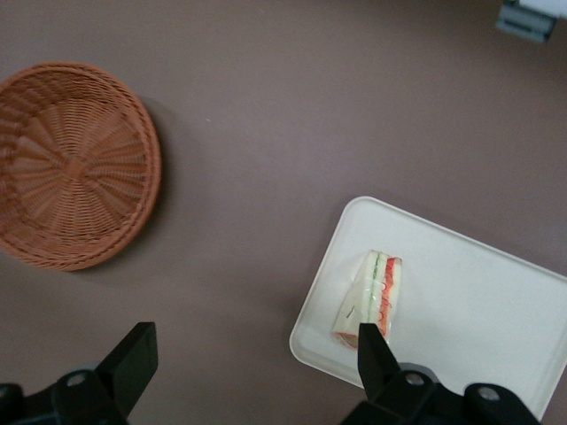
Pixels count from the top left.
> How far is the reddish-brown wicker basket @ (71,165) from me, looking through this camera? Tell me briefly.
Approximately 20.6 inches.
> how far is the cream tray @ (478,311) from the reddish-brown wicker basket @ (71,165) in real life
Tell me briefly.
About 25.4 inches, straight-line.
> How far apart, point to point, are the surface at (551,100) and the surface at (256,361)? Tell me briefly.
About 22.6 inches apart.
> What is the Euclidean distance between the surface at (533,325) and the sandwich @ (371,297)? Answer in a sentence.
They're about 9.2 inches apart.
